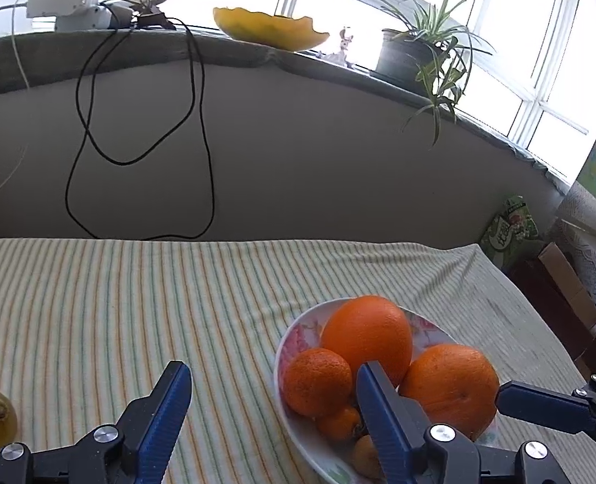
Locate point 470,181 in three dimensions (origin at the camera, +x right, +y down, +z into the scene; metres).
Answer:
(0.415, -0.154, 0.733)

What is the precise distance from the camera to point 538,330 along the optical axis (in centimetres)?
37.3

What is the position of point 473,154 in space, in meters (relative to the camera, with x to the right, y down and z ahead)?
(0.402, -0.208, 0.684)

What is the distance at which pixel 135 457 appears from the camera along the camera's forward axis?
2.41 inches

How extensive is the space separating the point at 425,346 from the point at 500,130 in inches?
80.01

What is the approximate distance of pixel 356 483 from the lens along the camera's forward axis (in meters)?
0.15

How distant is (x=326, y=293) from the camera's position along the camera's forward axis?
0.32 meters

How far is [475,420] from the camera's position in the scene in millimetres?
170

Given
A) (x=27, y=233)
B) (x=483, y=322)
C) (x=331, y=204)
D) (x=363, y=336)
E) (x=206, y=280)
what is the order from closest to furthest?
(x=363, y=336), (x=206, y=280), (x=483, y=322), (x=27, y=233), (x=331, y=204)

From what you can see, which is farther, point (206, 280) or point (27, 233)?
point (27, 233)

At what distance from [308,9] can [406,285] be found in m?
1.17

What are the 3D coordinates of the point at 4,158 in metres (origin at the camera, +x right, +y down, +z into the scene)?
(-0.420, -0.139, 0.344)

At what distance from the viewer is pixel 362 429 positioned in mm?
174

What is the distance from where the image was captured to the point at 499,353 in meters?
0.32

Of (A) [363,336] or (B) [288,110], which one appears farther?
(B) [288,110]

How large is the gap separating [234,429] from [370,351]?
9.8cm

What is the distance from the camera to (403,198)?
690mm

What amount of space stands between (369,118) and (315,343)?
1.440ft

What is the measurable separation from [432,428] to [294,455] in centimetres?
14.0

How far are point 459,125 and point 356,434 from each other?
0.65m

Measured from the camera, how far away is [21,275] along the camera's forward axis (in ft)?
0.71

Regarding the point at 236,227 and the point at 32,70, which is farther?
the point at 236,227

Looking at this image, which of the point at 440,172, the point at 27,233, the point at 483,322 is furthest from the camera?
the point at 440,172
